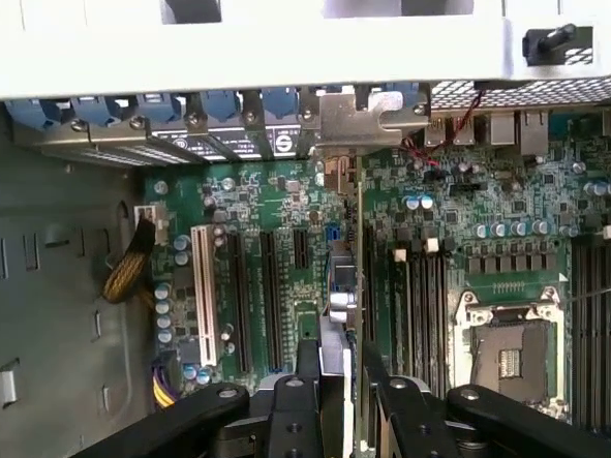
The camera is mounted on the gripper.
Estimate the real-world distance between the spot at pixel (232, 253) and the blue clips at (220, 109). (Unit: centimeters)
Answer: 13.3 cm.
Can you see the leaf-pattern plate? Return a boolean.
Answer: False
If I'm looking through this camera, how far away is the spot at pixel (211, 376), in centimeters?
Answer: 26.1 cm.
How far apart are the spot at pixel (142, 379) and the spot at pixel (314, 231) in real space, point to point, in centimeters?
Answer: 13.8 cm.
